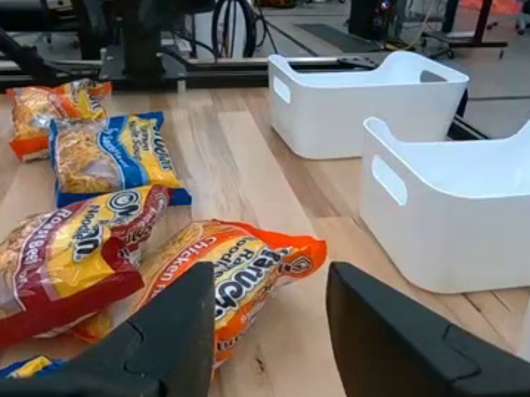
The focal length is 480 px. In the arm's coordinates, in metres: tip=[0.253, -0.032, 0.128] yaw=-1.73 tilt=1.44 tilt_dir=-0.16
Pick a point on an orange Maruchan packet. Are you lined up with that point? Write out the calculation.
Orange Maruchan packet: pixel (259, 257)
Where the gripper would land, going straight down: below the picture
Gap right in the picture ≈ 0.008 m
Gap up in the picture ≈ 0.134 m
Picture right, in the arm's axes = (cos(yaw), sin(yaw)) = (cos(-1.73), sin(-1.73)) = (-0.159, -0.987)
Picture up, in the arm's axes = (-sin(yaw), cos(yaw)) = (0.987, -0.159)
Move = gap right · picture right + gap up · picture up = 0.008 · (-0.159, -0.987) + 0.134 · (0.987, -0.159) = (0.131, -0.029) m
Target = tip + move = (0.253, -0.032) + (0.131, -0.029) = (0.384, -0.061) m
Length of the move = √(0.131² + (-0.029)²) = 0.134 m
Lined up (within 0.02 m)? 0.134 ≥ 0.02, so no
